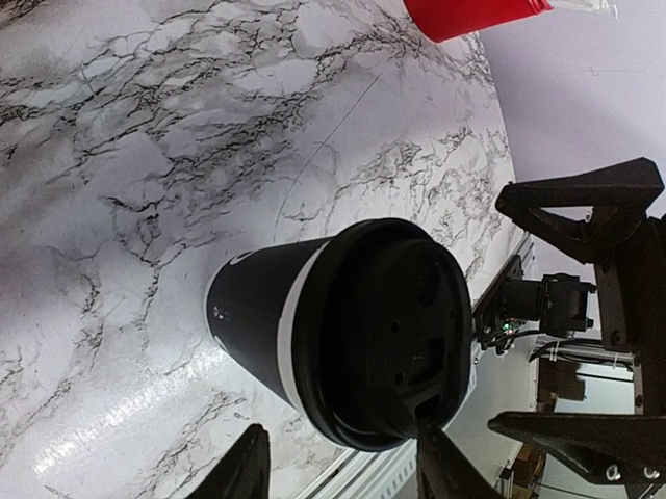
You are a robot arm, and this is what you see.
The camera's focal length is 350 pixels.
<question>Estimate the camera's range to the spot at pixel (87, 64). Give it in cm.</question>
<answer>13.3</answer>
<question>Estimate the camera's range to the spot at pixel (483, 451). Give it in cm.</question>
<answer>52.2</answer>
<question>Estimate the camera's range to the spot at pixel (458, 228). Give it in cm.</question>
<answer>39.6</answer>
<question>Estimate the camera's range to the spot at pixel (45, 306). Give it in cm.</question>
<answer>12.7</answer>
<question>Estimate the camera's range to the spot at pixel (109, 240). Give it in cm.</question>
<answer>15.2</answer>
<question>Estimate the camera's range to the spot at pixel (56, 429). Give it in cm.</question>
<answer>12.5</answer>
